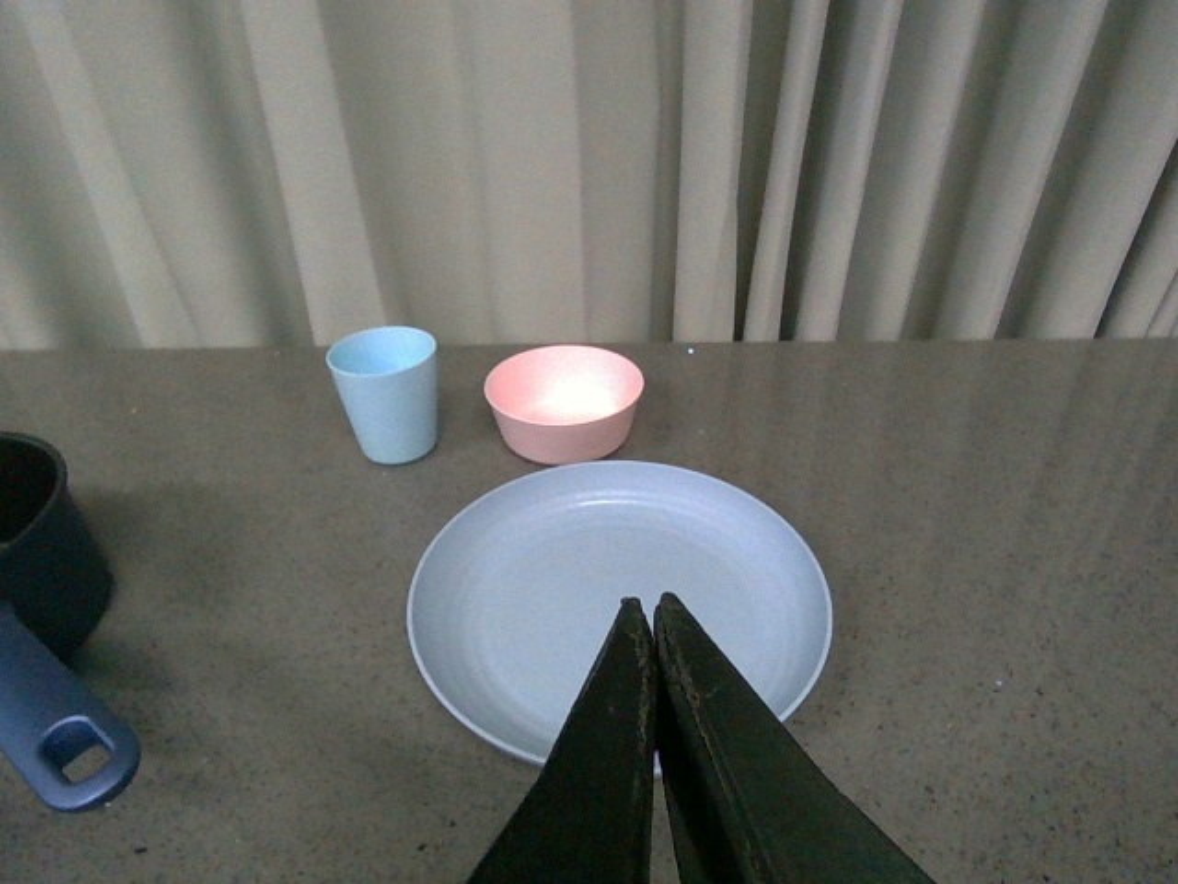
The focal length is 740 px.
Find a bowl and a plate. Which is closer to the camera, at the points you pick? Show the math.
Bowl: at (562, 400), depth ≈ 60.0 cm
Plate: at (521, 584), depth ≈ 43.2 cm
Depths: 43.2 < 60.0
Closer: plate
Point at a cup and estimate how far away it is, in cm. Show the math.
Position in the image: (378, 400)
Edges: (379, 328), (387, 463)
Apparent size = √((387 - 379)² + (463 - 328)²) = 135 px
Actual size ≈ 10.1 cm
Distance = focal length × actual size / apparent size = 740 × 10.1 / 135 = 55.4 cm
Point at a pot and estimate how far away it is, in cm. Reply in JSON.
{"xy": [67, 744], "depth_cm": 25.8}
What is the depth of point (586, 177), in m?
0.617
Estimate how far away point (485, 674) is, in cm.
37.7
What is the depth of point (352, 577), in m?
0.448
